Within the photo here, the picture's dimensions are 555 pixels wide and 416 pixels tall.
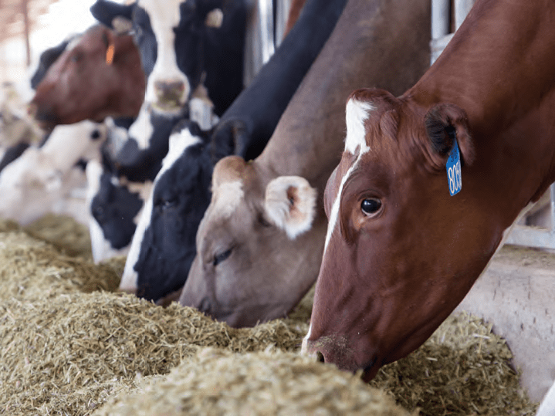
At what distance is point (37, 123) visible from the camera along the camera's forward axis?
6810 millimetres

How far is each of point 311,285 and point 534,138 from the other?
1.37 metres

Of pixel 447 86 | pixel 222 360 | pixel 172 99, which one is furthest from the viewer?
pixel 172 99

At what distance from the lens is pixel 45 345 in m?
1.99

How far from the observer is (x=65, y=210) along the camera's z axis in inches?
293

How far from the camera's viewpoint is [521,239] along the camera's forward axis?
245cm

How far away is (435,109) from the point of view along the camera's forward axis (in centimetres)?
154

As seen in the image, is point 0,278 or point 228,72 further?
point 228,72

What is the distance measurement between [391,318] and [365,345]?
0.11 m

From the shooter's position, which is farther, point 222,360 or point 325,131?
point 325,131

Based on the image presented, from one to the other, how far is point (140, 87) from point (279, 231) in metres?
4.13

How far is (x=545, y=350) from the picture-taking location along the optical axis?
83.5 inches

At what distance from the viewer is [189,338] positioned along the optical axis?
208 centimetres

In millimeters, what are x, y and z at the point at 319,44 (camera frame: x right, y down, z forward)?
(238, -937, 3223)

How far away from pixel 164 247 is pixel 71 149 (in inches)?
153

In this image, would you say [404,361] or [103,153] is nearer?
[404,361]

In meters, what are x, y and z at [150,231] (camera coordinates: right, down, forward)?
(-0.80, 0.14, 3.51)

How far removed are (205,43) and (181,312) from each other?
3088 mm

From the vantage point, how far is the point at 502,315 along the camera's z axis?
235 centimetres

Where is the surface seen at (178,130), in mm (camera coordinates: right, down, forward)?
(-635, -501, 3610)

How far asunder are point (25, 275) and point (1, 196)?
4.12 meters

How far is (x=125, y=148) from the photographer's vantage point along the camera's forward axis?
16.4 feet

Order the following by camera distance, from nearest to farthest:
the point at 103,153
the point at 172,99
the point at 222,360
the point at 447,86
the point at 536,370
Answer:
the point at 222,360 < the point at 447,86 < the point at 536,370 < the point at 172,99 < the point at 103,153
